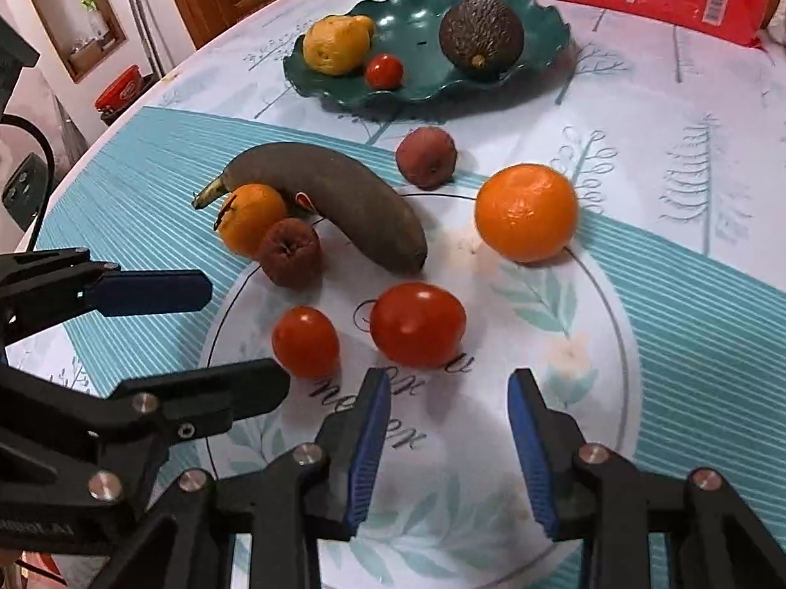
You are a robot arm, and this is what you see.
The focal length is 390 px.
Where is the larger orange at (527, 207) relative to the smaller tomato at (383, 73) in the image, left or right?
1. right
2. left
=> 1.
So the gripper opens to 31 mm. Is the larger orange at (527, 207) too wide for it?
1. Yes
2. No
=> 1.
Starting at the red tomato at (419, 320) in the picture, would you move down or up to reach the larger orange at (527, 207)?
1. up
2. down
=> 1.
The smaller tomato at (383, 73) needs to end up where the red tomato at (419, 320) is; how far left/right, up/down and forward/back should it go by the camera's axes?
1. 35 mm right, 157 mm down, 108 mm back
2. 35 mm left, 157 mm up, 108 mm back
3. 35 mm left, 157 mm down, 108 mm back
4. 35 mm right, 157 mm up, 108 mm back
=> 1.
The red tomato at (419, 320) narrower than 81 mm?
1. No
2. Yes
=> 2.
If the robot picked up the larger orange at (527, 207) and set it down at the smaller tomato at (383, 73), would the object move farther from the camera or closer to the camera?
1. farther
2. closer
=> 1.
